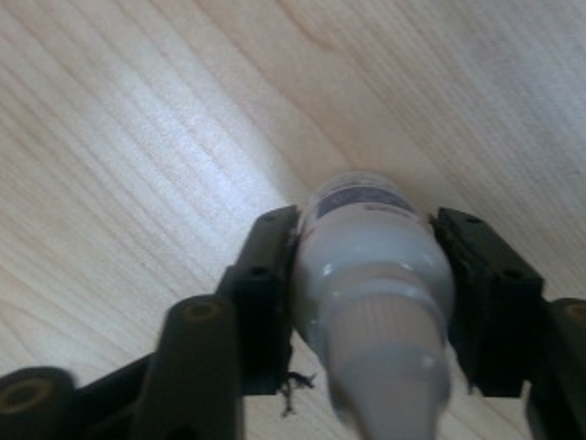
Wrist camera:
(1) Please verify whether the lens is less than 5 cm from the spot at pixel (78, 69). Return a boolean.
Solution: False
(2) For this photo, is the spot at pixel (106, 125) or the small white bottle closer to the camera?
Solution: The small white bottle
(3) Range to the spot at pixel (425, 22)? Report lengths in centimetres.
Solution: 10.4 cm
